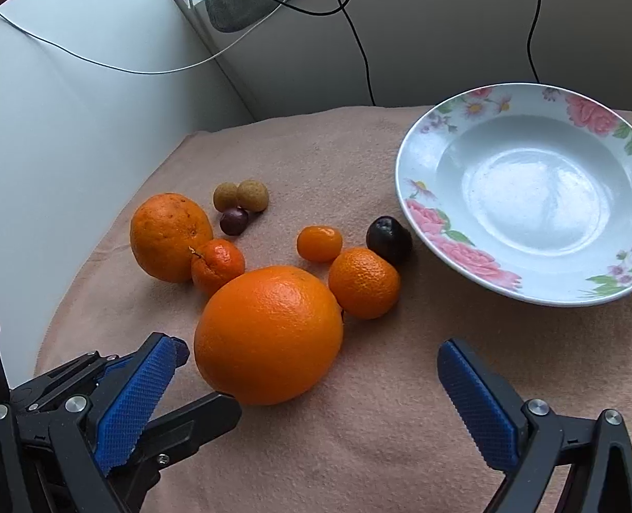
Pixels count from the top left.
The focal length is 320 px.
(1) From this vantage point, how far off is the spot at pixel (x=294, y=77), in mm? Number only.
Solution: 446
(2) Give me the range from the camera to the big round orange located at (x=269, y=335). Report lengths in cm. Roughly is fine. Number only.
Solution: 12
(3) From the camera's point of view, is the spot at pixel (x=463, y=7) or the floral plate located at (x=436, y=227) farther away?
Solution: spot at pixel (x=463, y=7)
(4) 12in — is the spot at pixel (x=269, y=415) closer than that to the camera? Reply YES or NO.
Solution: YES
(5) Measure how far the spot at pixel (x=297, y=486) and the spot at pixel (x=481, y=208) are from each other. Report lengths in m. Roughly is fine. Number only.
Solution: 0.18
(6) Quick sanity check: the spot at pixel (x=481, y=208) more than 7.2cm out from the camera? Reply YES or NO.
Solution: YES
